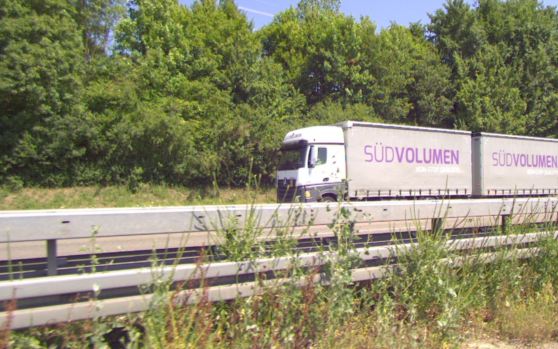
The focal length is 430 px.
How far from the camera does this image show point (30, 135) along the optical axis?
74.2 feet

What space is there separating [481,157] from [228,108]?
55.3 feet

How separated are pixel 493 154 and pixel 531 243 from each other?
19913 mm

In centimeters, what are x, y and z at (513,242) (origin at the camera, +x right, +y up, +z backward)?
(252, -70, -439)

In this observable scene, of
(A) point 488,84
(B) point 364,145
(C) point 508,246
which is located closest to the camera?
(C) point 508,246

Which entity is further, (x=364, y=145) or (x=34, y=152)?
(x=34, y=152)

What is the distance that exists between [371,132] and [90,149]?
15.7 meters

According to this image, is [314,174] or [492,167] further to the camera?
[492,167]

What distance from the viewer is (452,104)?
140 ft

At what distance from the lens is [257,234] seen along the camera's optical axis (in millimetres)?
3788

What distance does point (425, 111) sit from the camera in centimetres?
3556

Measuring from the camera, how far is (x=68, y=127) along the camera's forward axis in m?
23.2

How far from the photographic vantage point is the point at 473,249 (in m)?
4.67

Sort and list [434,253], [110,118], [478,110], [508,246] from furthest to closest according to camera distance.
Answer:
[478,110] → [110,118] → [508,246] → [434,253]

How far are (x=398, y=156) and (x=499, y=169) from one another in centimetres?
736

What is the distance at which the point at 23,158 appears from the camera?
23171 millimetres

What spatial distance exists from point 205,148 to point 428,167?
12560 millimetres

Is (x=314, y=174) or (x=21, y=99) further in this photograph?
(x=21, y=99)

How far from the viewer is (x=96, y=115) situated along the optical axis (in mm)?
23963

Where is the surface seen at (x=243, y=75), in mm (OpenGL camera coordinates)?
(-2403, 6628, -30148)

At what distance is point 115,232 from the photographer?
3.46 m

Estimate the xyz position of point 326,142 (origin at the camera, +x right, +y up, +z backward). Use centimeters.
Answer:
(209, 135, -1866)

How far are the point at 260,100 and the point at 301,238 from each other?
26869 millimetres
